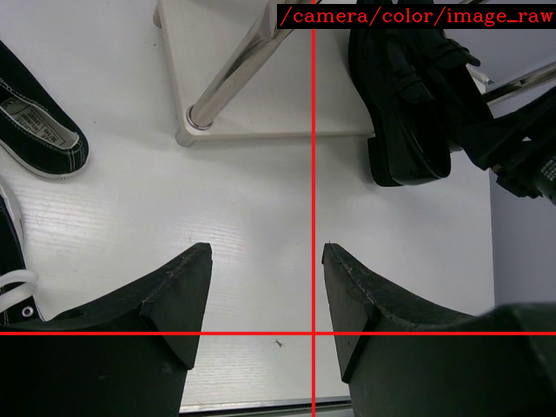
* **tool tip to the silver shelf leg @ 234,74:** 0.190 metres
